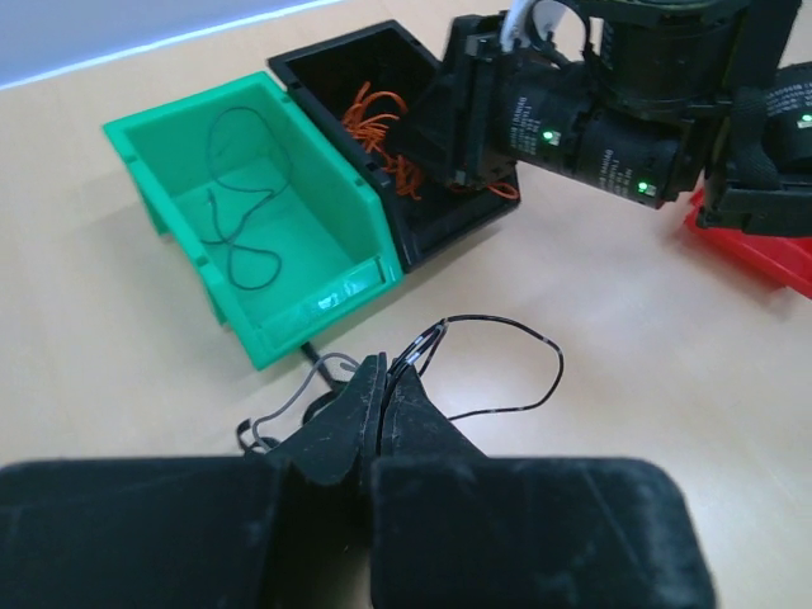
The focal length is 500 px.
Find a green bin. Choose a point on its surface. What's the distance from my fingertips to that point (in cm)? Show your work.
Where the fingertips would meet: at (390, 365), depth ≈ 14.9 cm
Green bin: at (281, 227), depth ≈ 38.9 cm
Ahead = object depth − fingertip depth = 38.9 − 14.9 = 24.0 cm
Right of the fingertips ≈ -9.5 cm
Down from the fingertips ≈ -8.2 cm
Total distance = √(ahead² + right² + down²) = √(24.0² + (-9.5)² + (-8.2)²) = 27.1 cm
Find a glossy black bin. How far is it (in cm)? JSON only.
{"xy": [322, 75], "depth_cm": 38.4}
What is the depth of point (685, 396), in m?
0.372
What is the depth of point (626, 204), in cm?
44.6
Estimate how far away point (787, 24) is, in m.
0.192
